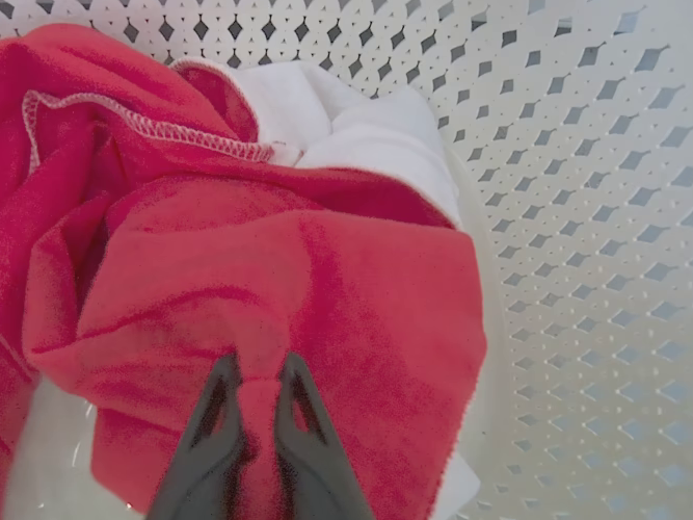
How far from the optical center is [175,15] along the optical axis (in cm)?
19.3

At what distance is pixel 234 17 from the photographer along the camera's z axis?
199mm

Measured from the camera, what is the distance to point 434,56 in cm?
19.3

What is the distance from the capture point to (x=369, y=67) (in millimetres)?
212

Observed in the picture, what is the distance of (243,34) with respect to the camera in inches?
8.15

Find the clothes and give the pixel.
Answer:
[235, 259]

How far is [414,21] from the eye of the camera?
0.19 m

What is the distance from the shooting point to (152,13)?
0.622 ft
